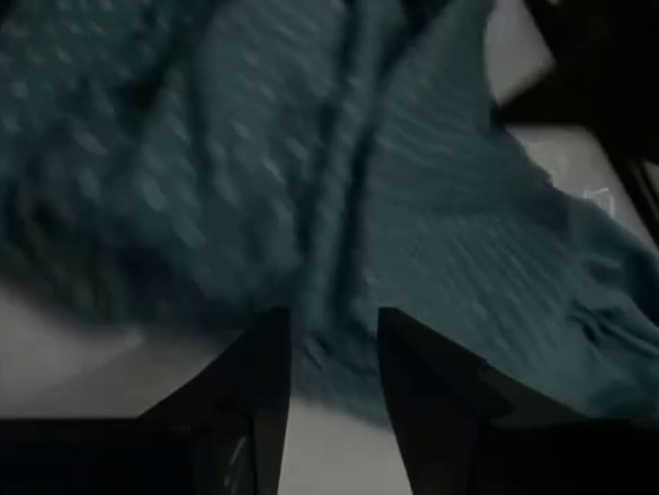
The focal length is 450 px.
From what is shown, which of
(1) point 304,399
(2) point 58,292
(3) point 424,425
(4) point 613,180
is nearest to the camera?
(3) point 424,425

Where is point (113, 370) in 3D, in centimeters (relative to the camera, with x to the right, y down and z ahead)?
(-5.7, 3.3, 11.4)

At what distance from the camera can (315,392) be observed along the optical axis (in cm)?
15.6

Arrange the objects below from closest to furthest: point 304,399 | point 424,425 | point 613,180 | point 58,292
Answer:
point 424,425 < point 58,292 < point 304,399 < point 613,180

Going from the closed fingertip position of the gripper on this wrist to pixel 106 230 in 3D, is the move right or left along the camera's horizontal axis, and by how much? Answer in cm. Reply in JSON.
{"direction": "left", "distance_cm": 6.6}

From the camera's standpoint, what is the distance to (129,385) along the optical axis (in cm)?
11.6

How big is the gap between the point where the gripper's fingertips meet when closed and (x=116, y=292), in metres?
0.065

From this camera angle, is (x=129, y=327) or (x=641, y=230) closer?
(x=129, y=327)

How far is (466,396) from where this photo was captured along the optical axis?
2.57 inches

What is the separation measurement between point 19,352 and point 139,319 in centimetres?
3.0

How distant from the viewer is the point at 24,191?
0.359 feet

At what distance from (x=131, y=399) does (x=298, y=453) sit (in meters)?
0.059

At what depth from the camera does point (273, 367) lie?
0.076 m

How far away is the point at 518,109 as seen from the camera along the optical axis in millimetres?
225

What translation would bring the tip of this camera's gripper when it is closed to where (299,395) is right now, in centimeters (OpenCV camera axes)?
(-1.4, 3.0, 4.2)

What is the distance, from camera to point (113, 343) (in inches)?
4.56

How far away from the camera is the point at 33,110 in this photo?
0.119m

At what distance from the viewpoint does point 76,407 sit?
10.6 centimetres

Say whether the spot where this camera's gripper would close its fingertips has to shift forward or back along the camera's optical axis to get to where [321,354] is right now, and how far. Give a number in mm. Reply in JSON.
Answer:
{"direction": "forward", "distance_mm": 53}

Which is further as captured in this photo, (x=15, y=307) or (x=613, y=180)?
(x=613, y=180)

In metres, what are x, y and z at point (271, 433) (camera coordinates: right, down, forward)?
(-0.010, 0.033, 0.077)

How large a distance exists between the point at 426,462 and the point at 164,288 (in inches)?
3.42

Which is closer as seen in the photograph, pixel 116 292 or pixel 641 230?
pixel 116 292

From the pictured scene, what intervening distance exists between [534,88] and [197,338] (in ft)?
0.642

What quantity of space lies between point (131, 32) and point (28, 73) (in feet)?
0.134

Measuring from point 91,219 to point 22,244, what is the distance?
18 mm

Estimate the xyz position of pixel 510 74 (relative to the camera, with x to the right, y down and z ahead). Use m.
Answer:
(0.147, -0.141, 0.373)
